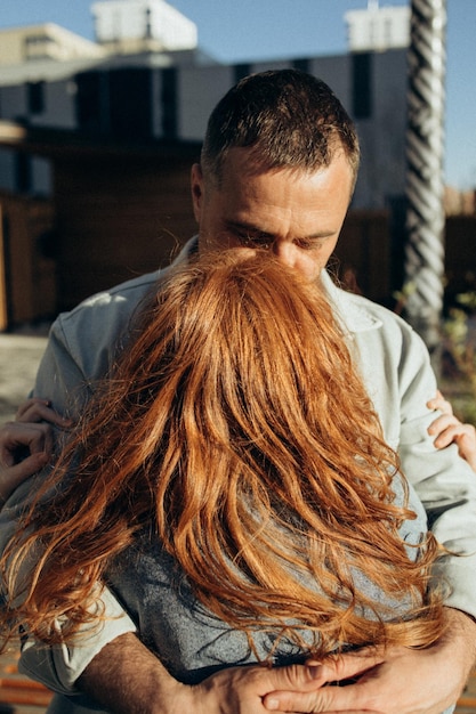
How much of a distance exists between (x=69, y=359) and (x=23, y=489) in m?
0.32

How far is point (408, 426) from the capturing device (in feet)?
6.25

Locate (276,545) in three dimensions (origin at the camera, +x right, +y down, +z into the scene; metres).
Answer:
(0.07, 0.33, 1.37)

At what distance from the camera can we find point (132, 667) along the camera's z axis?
55.1 inches

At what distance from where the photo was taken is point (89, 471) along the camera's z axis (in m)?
1.50

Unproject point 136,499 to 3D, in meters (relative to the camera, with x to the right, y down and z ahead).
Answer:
(-0.18, 0.26, 1.44)

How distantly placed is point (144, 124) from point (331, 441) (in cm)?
1935

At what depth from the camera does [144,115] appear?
19.6 metres

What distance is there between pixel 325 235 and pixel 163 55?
23.7 m

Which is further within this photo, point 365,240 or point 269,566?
point 365,240

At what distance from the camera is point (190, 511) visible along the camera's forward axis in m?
1.35

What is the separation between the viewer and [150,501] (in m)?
1.42

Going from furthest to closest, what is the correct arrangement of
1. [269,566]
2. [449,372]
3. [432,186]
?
[449,372] → [432,186] → [269,566]

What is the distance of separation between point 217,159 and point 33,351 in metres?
10.2

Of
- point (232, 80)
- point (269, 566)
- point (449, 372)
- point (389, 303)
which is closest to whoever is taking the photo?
point (269, 566)

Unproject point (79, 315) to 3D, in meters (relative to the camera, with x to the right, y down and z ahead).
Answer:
(-0.37, -0.10, 1.87)

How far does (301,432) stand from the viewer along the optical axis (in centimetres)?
141

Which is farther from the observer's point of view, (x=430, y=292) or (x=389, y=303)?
(x=389, y=303)

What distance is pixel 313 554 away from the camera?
4.50ft

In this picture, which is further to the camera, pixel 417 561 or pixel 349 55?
pixel 349 55

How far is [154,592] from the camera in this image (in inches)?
54.9

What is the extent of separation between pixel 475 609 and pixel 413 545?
24 cm

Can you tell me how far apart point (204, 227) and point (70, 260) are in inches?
578
